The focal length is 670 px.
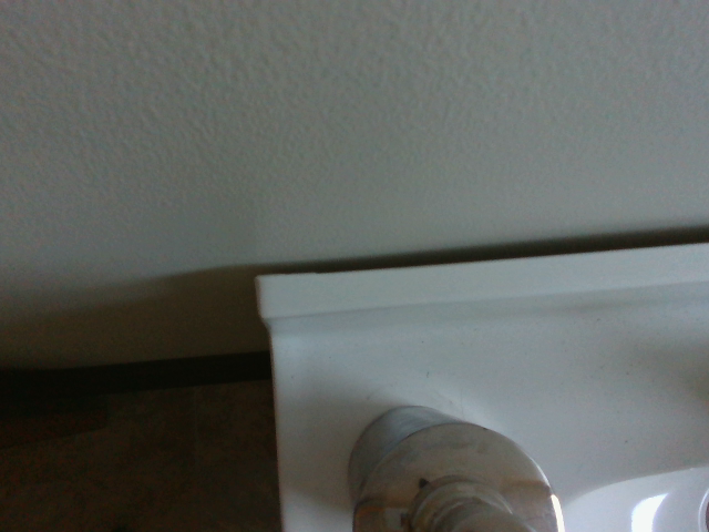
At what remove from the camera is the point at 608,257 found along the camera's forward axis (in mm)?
294

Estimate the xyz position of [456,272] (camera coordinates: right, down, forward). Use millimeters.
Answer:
(44, 5, 289)

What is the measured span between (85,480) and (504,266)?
1.137 meters

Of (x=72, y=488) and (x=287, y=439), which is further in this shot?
(x=72, y=488)

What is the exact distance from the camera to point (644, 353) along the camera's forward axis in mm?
354

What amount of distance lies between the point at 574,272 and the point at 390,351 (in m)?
0.101

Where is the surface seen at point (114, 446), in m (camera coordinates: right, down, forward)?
(-0.434, 0.335, 1.218)

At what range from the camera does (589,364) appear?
35.2 cm

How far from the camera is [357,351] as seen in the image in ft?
1.124

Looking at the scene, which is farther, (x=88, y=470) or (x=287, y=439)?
(x=88, y=470)

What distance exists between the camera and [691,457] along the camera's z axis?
1.144ft

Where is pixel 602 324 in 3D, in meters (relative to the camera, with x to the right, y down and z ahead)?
(0.129, 0.034, 0.354)

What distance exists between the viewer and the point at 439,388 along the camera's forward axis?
1.128 ft

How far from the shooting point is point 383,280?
0.944 ft

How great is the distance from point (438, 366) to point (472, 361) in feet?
0.060

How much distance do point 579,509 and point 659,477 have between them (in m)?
0.045

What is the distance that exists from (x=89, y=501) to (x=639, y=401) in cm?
111.4

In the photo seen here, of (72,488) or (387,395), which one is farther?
(72,488)

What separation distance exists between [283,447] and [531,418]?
12.7cm

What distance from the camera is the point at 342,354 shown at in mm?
342

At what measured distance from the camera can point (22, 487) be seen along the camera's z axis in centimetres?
120.3
